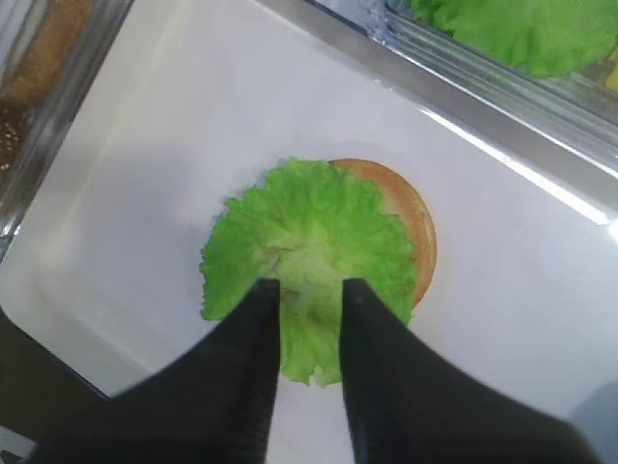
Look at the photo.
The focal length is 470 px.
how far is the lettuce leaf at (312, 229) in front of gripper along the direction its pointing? 13.1 cm
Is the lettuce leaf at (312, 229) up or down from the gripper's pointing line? down
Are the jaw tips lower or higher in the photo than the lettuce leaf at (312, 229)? lower
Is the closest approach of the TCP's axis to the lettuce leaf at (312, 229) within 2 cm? nope
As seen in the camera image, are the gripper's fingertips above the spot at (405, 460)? yep
